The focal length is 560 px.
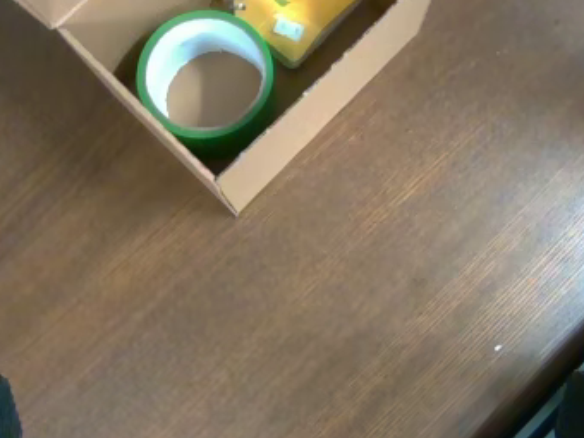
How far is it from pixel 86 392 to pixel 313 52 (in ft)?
0.945

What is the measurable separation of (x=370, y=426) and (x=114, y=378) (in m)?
0.175

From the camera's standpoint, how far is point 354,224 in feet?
1.287

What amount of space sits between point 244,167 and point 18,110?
0.205 m

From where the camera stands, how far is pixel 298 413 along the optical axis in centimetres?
37.3

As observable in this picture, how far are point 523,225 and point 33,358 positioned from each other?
0.351 meters

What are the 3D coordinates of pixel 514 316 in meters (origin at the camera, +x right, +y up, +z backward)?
(0.151, -0.066, -0.379)

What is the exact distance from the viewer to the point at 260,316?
384 mm

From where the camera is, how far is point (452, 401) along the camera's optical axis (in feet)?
1.219

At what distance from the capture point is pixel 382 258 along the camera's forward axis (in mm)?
388

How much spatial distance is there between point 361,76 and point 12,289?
285 millimetres

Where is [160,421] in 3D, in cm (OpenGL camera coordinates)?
(-8.8, -13.5, -37.5)

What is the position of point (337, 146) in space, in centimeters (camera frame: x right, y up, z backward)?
(3.3, 5.2, -40.1)

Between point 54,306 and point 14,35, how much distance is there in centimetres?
21.0

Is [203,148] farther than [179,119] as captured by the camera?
No

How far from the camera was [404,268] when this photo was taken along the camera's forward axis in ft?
1.268

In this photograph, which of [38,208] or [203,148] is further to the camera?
[38,208]

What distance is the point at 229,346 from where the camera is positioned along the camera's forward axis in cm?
38.2

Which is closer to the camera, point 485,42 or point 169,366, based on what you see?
point 169,366

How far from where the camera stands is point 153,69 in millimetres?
373

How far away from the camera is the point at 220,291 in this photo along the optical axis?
0.388m
